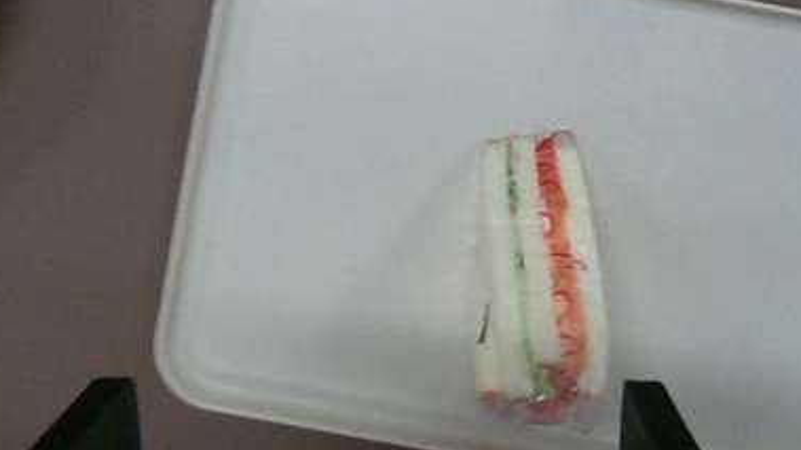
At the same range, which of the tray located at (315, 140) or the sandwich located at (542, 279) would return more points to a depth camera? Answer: The tray.
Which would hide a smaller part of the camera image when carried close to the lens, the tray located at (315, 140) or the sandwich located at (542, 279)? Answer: The sandwich.
